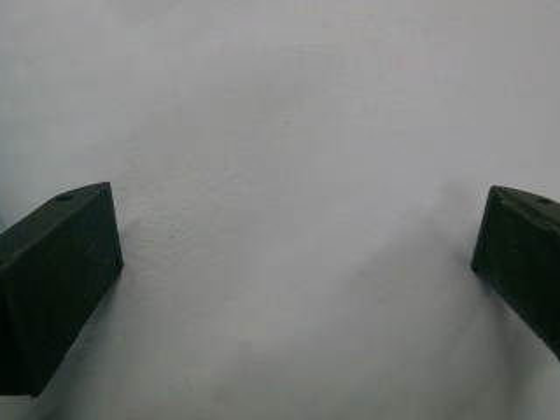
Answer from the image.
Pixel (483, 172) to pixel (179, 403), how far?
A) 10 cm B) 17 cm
A
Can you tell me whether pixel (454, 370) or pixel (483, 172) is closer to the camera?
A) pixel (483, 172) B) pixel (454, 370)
B
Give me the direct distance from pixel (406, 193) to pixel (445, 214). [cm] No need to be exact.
1 cm.
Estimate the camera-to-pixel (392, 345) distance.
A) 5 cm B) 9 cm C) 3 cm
B
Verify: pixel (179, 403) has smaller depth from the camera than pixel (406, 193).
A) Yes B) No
A
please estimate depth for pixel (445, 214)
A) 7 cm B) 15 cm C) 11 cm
C
